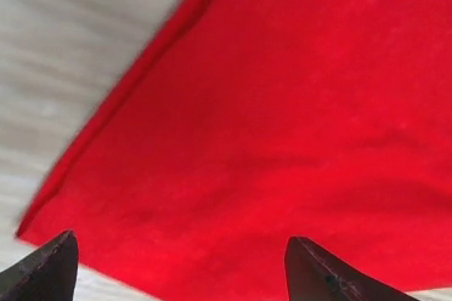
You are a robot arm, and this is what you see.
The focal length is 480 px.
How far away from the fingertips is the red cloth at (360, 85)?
about 0.096 meters
